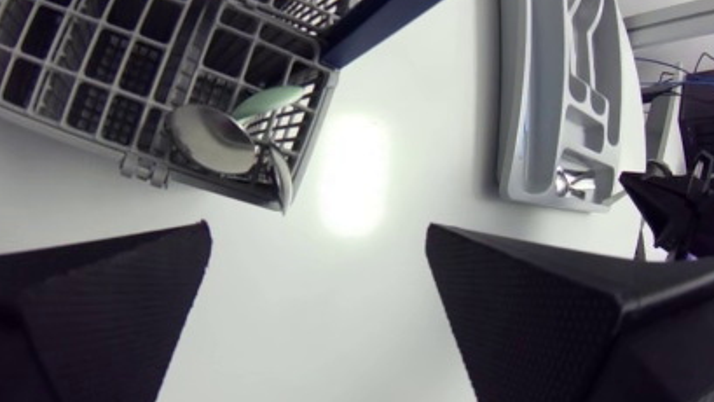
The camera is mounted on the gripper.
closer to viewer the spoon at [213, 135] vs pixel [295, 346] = spoon at [213, 135]
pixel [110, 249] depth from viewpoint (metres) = 0.062
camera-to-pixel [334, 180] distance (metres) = 0.303
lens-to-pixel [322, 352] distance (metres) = 0.310
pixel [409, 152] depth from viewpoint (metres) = 0.339
